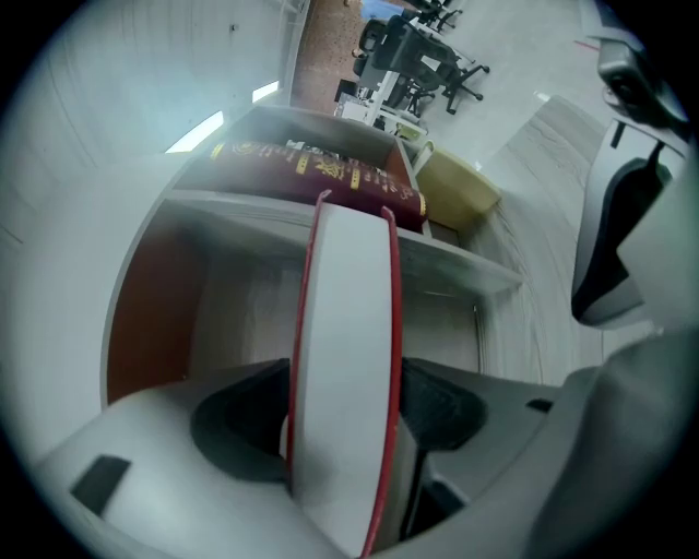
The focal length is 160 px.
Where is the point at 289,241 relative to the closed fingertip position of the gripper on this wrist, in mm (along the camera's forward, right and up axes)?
(60, -71, 93)

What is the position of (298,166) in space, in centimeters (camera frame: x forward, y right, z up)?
(11.8, -4.1, 9.3)

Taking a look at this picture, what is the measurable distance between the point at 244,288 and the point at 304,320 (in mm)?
186

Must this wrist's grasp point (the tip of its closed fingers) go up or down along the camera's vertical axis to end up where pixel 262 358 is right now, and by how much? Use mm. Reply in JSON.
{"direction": "down", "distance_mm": 52}

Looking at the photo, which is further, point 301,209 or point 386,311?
point 301,209

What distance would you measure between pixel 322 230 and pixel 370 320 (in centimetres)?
5.7

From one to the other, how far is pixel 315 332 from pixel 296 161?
0.441 feet

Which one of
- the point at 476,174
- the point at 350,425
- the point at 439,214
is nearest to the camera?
the point at 350,425

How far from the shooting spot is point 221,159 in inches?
3.83

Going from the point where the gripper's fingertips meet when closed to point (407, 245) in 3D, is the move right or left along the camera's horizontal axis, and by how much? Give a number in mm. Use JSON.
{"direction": "right", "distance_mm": 55}

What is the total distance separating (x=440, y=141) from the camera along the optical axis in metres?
1.413

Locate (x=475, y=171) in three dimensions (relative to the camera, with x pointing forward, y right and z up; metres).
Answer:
(0.250, 0.258, 0.218)

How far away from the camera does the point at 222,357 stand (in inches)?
6.84

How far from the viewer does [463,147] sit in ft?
3.737

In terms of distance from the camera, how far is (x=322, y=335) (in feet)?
0.243

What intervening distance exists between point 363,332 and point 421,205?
147 mm

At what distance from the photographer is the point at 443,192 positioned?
0.302 metres

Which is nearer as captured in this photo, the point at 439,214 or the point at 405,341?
the point at 405,341

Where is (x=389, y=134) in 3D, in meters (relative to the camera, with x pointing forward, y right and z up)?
(0.248, 0.077, 0.273)

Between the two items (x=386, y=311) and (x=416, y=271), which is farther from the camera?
(x=416, y=271)

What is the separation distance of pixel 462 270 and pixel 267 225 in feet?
0.831

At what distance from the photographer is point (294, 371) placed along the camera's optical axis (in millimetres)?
66

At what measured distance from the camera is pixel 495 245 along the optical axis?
29.9 cm

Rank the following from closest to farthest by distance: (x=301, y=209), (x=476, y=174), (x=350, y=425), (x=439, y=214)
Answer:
(x=350, y=425) → (x=301, y=209) → (x=476, y=174) → (x=439, y=214)

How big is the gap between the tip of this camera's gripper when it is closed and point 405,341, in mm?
186

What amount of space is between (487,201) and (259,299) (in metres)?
0.502

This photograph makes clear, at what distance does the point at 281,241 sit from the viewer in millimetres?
169
